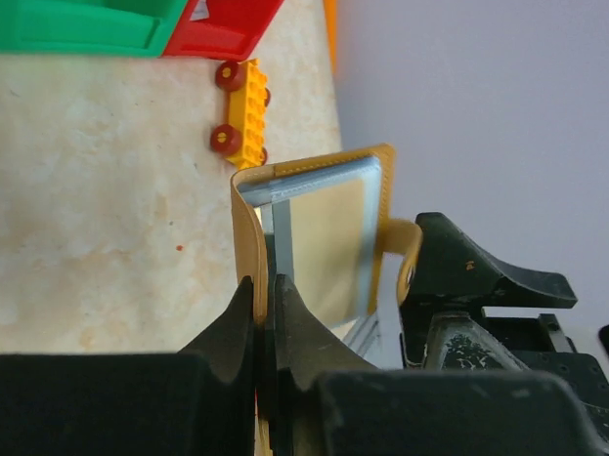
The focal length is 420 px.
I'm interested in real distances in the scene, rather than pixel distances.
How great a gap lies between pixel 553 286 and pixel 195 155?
0.926 feet

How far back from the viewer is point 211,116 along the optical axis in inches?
15.24

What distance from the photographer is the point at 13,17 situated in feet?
0.591

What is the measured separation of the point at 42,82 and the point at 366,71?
22.19 inches

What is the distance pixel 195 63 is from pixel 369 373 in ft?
1.259

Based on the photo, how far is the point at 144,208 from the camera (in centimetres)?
30.7

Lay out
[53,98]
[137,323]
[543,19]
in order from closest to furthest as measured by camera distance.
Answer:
1. [53,98]
2. [137,323]
3. [543,19]

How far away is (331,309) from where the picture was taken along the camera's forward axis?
0.198 m

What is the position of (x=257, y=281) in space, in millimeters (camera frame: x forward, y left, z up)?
(129, 15, -16)

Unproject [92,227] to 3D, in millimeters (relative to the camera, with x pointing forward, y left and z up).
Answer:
(266, 139, 1)

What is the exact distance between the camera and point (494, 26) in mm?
622

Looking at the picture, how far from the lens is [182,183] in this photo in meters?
0.347

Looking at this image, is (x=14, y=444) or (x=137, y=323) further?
(x=137, y=323)

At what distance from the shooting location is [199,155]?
1.210ft

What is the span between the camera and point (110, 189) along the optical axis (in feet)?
0.919

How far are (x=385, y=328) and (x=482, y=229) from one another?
0.260m

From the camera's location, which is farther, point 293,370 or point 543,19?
point 543,19

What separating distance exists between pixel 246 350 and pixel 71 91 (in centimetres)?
24.7

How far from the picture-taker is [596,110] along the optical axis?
1.965 feet

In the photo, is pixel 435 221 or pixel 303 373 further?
pixel 435 221

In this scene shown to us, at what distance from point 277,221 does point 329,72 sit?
1.855 feet

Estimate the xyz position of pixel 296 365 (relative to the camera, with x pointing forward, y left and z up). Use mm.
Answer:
(74, 2, -24)

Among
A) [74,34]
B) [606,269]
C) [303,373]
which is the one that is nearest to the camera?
[303,373]
